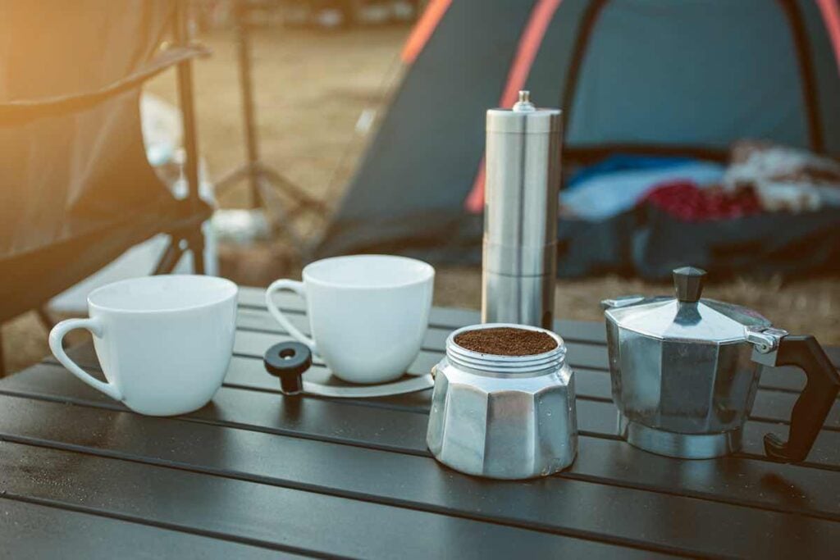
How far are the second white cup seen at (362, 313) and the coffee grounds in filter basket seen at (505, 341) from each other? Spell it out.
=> One hundred ten millimetres
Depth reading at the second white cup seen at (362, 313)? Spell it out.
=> Eight hundred thirty-eight millimetres
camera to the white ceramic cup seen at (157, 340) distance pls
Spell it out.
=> Seven hundred ninety-one millimetres
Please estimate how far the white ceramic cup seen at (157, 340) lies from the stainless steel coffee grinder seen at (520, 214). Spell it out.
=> Two hundred forty-four millimetres
